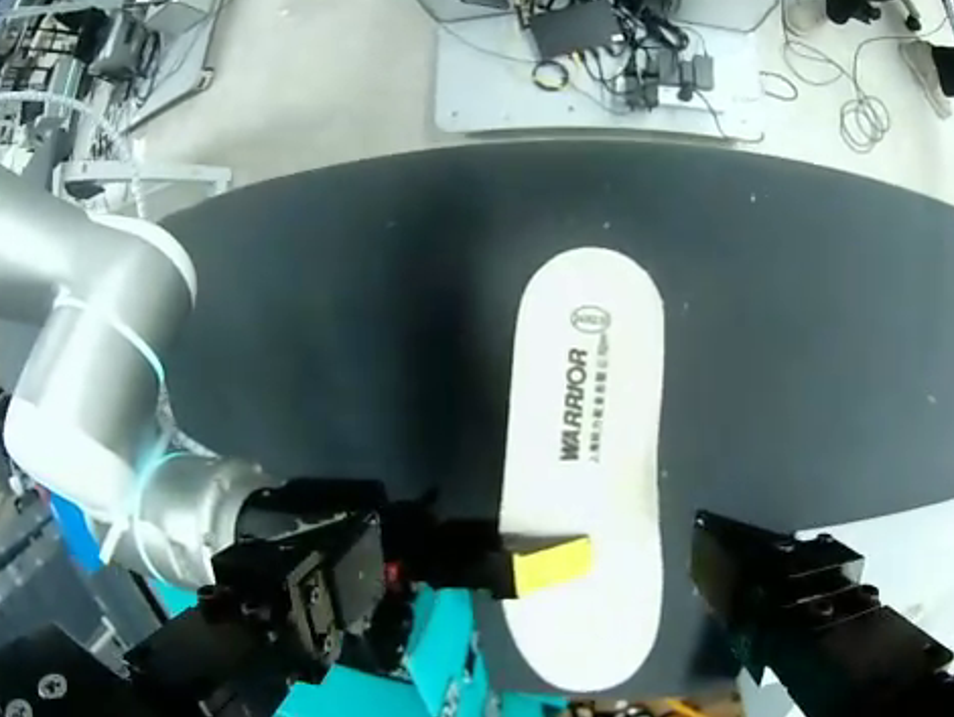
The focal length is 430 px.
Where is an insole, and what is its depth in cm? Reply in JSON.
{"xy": [583, 423], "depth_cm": 18.9}
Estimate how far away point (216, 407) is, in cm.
41.6
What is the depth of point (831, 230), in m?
0.290
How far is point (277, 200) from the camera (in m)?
0.337
